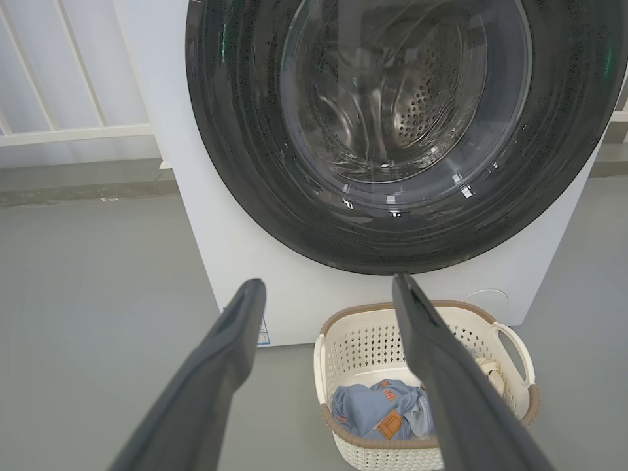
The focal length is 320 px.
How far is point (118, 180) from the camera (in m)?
1.191
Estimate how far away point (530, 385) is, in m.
0.413
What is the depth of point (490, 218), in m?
0.435
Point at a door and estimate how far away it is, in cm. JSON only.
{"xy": [234, 131], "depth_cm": 36.0}
